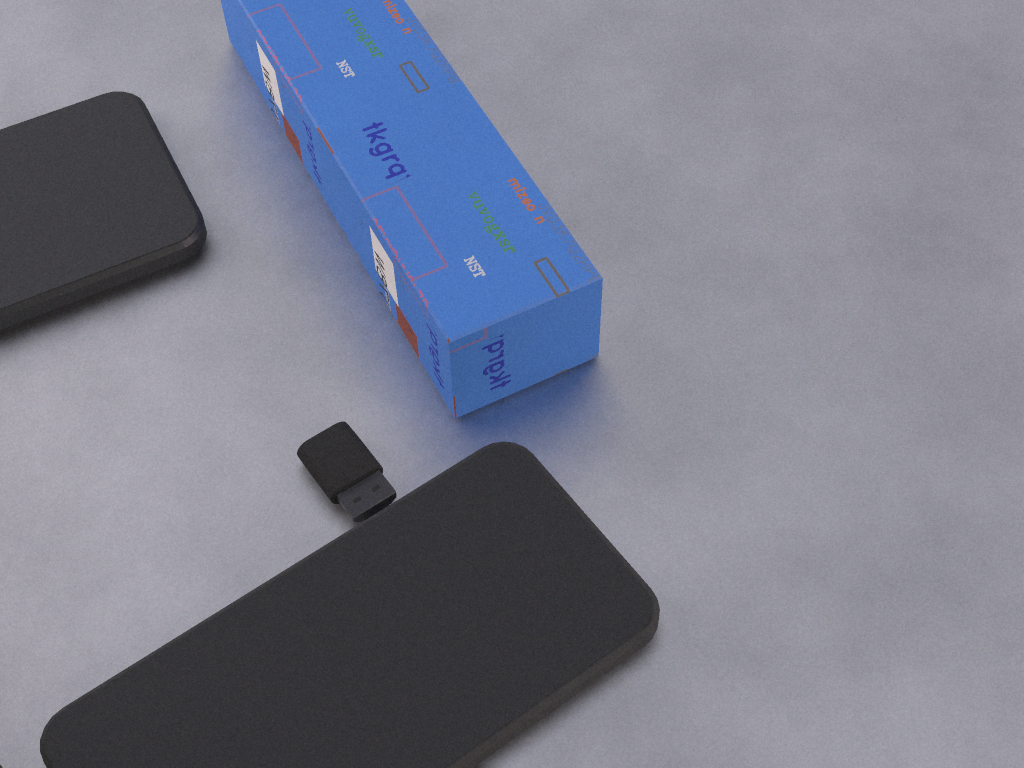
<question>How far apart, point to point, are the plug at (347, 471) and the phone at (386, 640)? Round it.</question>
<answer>Approx. 5 centimetres</answer>
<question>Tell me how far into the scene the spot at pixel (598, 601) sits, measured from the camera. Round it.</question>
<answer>Approx. 38 centimetres</answer>
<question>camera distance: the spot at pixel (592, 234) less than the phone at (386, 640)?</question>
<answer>No</answer>
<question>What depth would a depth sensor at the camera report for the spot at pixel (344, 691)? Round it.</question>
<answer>Approx. 37 centimetres</answer>
